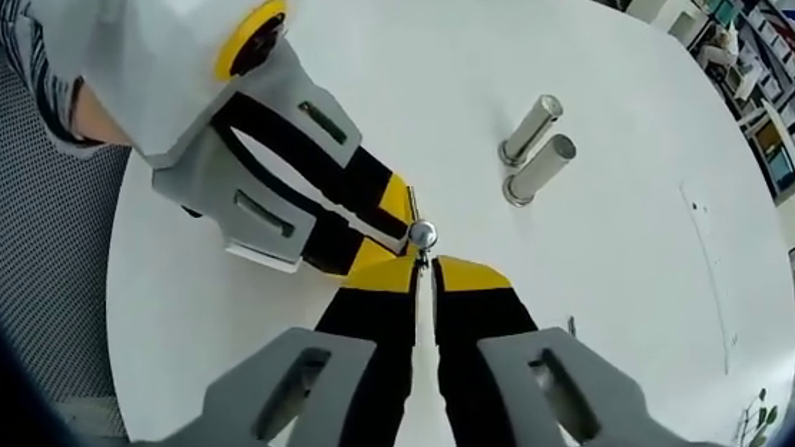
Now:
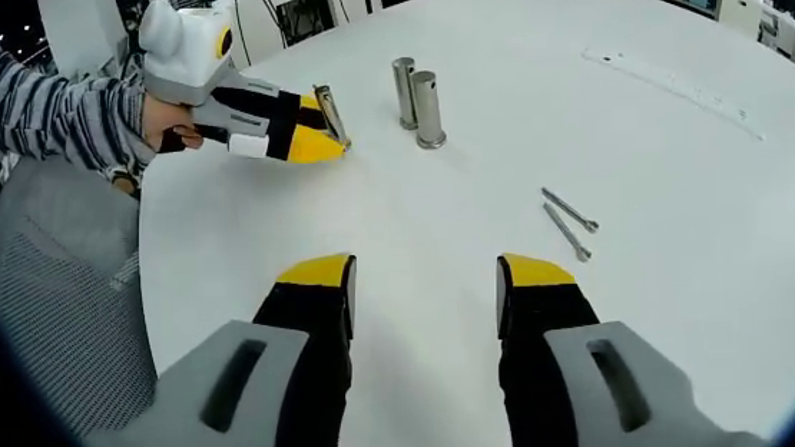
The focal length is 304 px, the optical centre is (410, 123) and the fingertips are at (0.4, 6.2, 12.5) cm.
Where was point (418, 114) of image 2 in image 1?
[526, 162]
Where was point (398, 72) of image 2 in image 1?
[541, 111]
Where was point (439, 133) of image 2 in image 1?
[529, 195]
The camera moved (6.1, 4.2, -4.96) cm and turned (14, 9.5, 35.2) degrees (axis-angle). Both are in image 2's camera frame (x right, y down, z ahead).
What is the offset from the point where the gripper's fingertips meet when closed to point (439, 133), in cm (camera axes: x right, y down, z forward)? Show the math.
Match in image 1: (529, 195)
Lens distortion: too large to triangulate
Estimated depth ≈ 26.0 cm
Right of the camera = (x - centre x) × depth / focal length = (439 - 410) × 26.0 / 304 = 2.5 cm
Down from the camera = (y - centre y) × depth / focal length = (133 - 123) × 26.0 / 304 = 0.9 cm
Offset = (right, down, depth) - fingertips = (2.5, 0.9, 26.0) - (0.4, 6.2, 12.5) = (2.1, -5.3, 13.5) cm
Would the fingertips close on that exact spot? no
